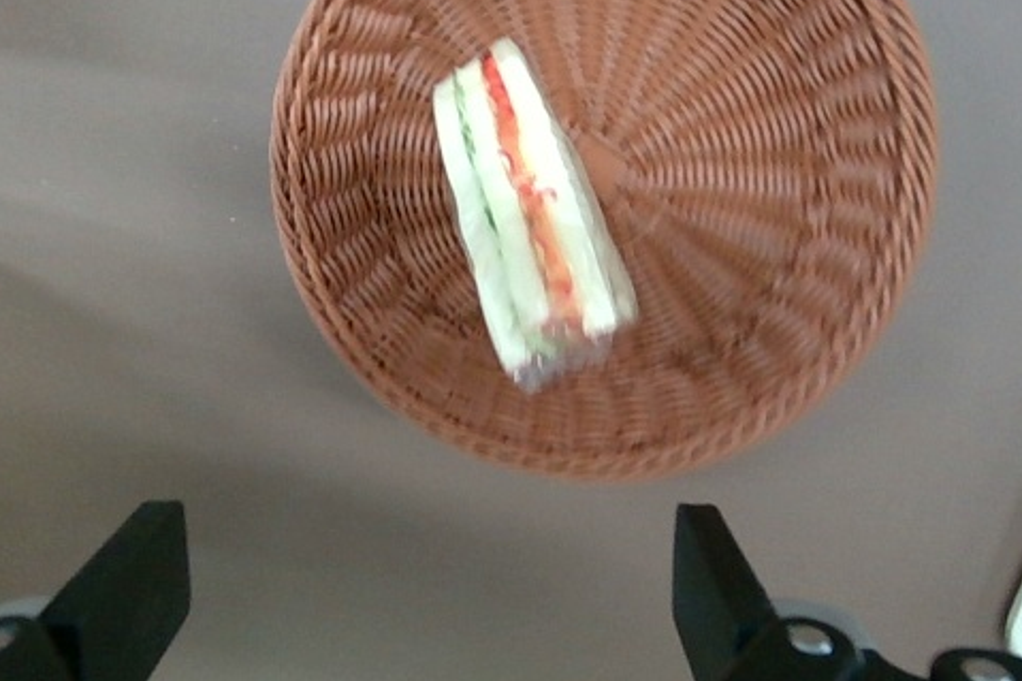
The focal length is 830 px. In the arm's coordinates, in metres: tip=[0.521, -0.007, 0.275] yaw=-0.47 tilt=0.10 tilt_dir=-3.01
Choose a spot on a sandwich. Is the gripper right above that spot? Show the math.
Sandwich: at (528, 212)
Spot straight below the gripper: (497, 295)
Error right in the image ≈ 0.011 m
Error up in the image ≈ 0.029 m
Image right, in the arm's axes = (cos(yaw), sin(yaw)) = (cos(-0.47), sin(-0.47)) = (0.892, -0.453)
Image up, in the arm's axes = (-sin(yaw), cos(yaw)) = (0.453, 0.892)
Move = error right × image right + error up × image up = 0.011 × (0.892, -0.453) + 0.029 × (0.453, 0.892) = (0.023, 0.021) m
Goal = tip + move = (0.521, -0.007) + (0.023, 0.021) = (0.544, 0.014) m
Length of the move = √(0.023² + 0.021²) = 0.031 m
Lined up (within 0.02 m)? 0.031 ≥ 0.02, so no
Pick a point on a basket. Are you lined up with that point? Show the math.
Basket: at (747, 45)
Spot straight below the gripper: (497, 295)
Error right in the image ≈ 0.111 m
Error up in the image ≈ 0.093 m
Image right, in the arm's axes = (cos(yaw), sin(yaw)) = (cos(-0.47), sin(-0.47)) = (0.892, -0.453)
Image up, in the arm's axes = (-sin(yaw), cos(yaw)) = (0.453, 0.892)
Move = error right × image right + error up × image up = 0.111 × (0.892, -0.453) + 0.093 × (0.453, 0.892) = (0.141, 0.033) m
Goal = tip + move = (0.521, -0.007) + (0.141, 0.033) = (0.662, 0.026) m
Length of the move = √(0.141² + 0.033²) = 0.145 m
Lined up (within 0.02 m)? 0.145 ≥ 0.02, so no
